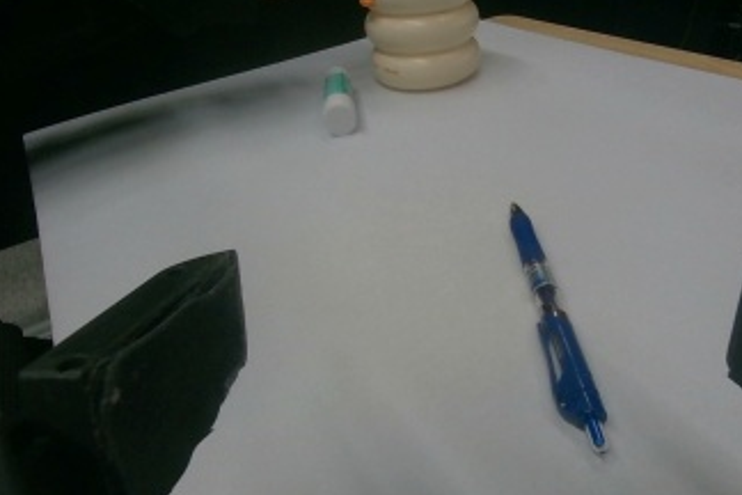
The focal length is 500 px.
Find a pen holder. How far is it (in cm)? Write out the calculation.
Pixel: (422, 17)
Edges: (367, 28), (475, 28)
Span in the image = 475 - 367 = 108 px
Physical span ≈ 9.4 cm
Depth = focal length × physical span / span in the image = 500 × 9.4 / 108 = 43.5 cm
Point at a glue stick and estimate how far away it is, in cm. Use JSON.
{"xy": [340, 95], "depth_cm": 39.1}
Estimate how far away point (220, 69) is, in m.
0.57
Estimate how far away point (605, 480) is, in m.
0.16
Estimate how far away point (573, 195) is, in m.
0.30
